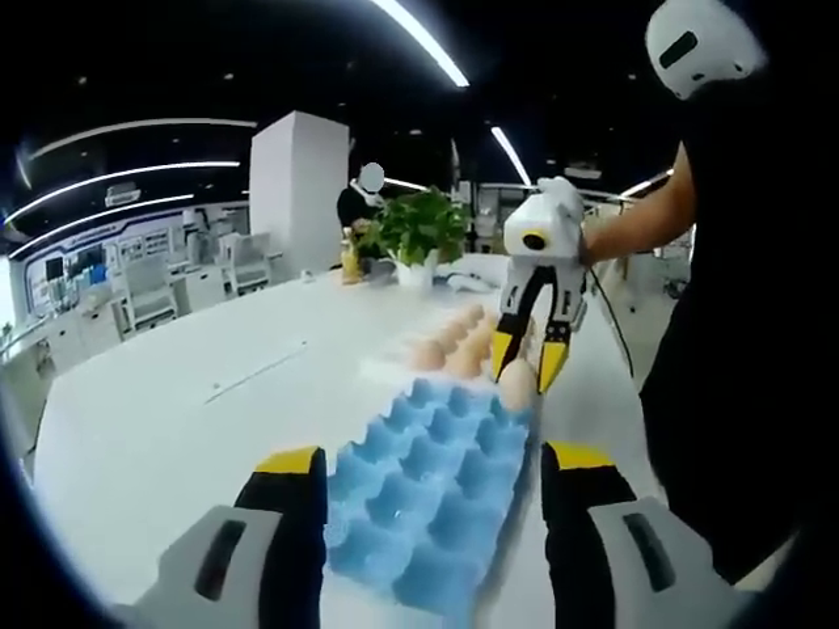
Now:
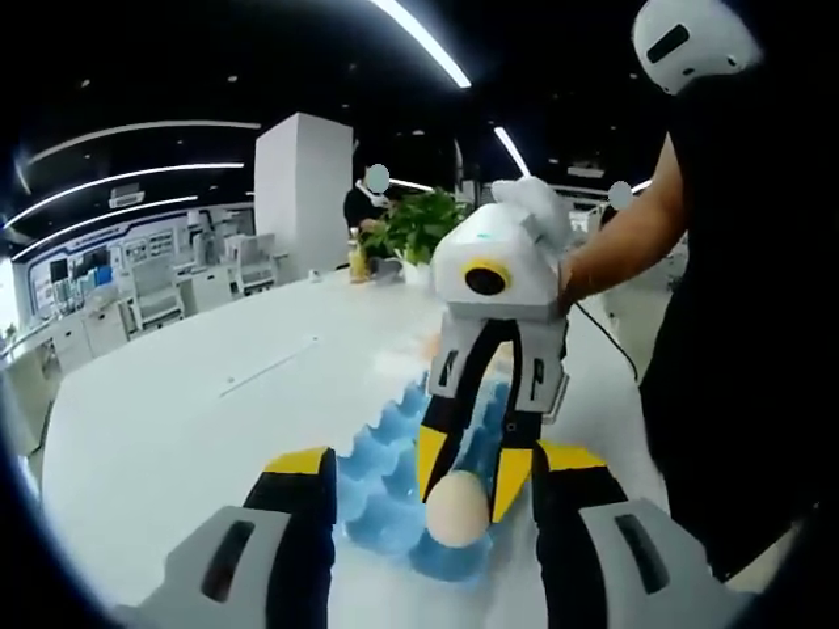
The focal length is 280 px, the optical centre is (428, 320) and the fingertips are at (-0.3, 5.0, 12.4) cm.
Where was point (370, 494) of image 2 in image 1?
[352, 519]
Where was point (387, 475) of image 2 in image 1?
[371, 498]
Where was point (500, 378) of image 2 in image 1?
[493, 390]
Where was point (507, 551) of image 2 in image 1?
[499, 578]
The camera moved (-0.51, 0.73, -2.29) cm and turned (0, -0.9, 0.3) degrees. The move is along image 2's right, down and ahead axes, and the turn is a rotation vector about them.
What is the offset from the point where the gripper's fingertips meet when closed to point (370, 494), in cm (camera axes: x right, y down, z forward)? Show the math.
Same point in image 1: (352, 519)
Lens distortion: too large to triangulate
Depth ≈ 17.3 cm
Right of the camera ≈ -4.2 cm
Down from the camera ≈ 12.7 cm
Offset = (right, down, depth) − fingertips = (-4.2, 12.7, 17.3) − (-0.3, 5.0, 12.4) = (-3.9, 7.7, 4.9) cm
If I closed now, would that point be between the fingertips? no
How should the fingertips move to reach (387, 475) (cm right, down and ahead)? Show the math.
Same point in image 1: (371, 498)
Lens distortion: too large to triangulate
Depth ≈ 19.4 cm
Right of the camera ≈ -3.2 cm
Down from the camera ≈ 12.1 cm
Offset = (right, down, depth) − fingertips = (-3.2, 12.1, 19.4) − (-0.3, 5.0, 12.4) = (-2.9, 7.1, 7.0) cm
If I closed now, would that point be between the fingertips? no
